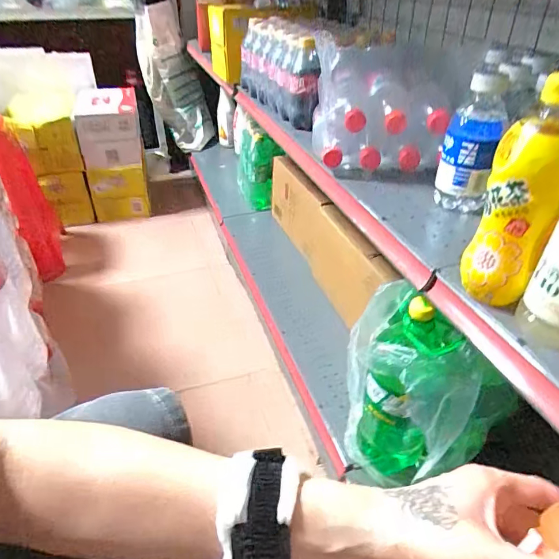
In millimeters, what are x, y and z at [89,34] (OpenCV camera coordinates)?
(-803, -1031, 1760)

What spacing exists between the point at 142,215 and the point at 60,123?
0.445 m

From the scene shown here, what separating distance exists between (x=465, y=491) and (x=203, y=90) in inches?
71.63

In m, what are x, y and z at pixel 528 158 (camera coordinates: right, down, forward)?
(0.198, -0.097, 0.333)

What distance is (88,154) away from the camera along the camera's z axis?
5.114 ft

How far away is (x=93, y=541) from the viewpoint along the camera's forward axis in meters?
0.259

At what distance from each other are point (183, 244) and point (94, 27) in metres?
0.954

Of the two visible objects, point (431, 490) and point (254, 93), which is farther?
point (254, 93)

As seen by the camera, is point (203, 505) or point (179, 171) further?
point (179, 171)

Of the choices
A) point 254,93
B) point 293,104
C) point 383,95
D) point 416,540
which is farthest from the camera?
point 254,93

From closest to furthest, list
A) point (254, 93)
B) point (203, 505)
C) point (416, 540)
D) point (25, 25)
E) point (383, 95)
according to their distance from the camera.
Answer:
1. point (416, 540)
2. point (203, 505)
3. point (383, 95)
4. point (254, 93)
5. point (25, 25)

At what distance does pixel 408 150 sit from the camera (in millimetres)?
655

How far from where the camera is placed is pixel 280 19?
3.507 ft

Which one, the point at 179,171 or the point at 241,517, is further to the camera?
the point at 179,171

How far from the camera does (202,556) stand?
0.263 m

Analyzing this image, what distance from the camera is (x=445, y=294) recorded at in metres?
0.469

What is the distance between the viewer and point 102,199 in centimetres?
166.4

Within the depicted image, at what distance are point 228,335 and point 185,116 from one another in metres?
1.064

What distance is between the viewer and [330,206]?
102.6 centimetres

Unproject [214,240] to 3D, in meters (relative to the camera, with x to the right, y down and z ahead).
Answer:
(-0.259, -0.157, 1.666)

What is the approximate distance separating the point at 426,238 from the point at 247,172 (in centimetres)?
96.7

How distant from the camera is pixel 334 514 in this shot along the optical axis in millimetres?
252

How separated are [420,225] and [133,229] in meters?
1.333
